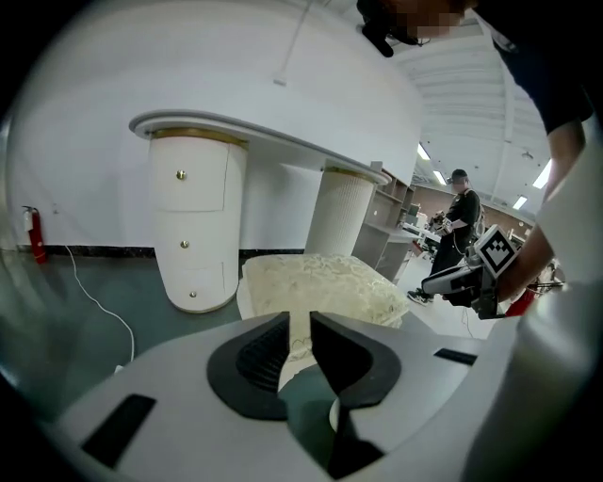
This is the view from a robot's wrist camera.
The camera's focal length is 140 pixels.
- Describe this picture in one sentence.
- A wide-angle view from a gripper with black jaws shows a white dressing table with gold trim and a cream patterned seat in a large room, with people nearby, one of them holding a device with a square black-and-white marker.
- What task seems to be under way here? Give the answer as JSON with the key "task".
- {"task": "using hand-held grippers near a dressing table and its seat; the exact goal is not clear"}
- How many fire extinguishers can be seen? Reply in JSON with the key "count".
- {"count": 1}
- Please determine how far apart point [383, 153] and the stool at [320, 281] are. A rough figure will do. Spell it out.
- one hundred sixty-two centimetres
